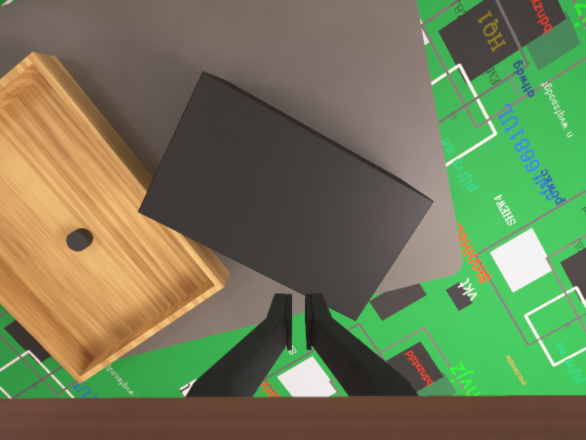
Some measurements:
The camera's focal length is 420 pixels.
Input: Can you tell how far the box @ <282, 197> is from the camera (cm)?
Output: 28.1 centimeters from the camera.
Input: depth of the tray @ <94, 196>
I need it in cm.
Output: That's 37.3 centimeters.
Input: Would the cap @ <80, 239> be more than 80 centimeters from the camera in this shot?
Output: No
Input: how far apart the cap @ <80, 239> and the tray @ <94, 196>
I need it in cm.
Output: About 4.0 centimeters.
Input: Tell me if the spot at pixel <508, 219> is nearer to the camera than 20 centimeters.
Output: No
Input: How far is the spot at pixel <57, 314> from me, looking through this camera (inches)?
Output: 15.9 inches.
